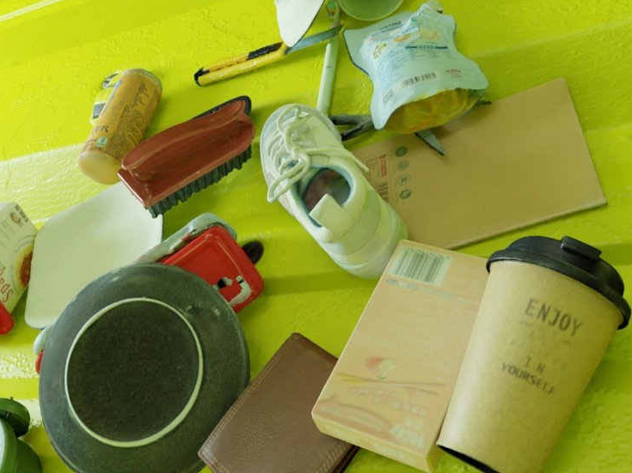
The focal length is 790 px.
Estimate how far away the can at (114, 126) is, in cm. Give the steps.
Opposite edges: (141, 69), (91, 180)
True size across the view ≈ 14.5 cm
Apparent size = sqrt((141 - 91)^2 + (180 - 69)^2) = 122 px
Depth = focal length * true size / apparent size = 790 * 14.5 / 122 = 93.9 cm
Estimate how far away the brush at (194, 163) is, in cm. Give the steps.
Opposite edges: (120, 178), (250, 102)
True size across the view ≈ 15.2 cm
Apparent size = sqrt((250 - 120)^2 + (178 - 102)^2) = 151 px
Depth = focal length * true size / apparent size = 790 * 15.2 / 151 = 79.5 cm
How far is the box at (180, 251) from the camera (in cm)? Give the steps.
Opposite edges: (32, 349), (262, 278)
True size across the view ≈ 21.6 cm
Apparent size = sqrt((262 - 32)^2 + (349 - 278)^2) = 241 px
Depth = focal length * true size / apparent size = 790 * 21.6 / 241 = 70.8 cm
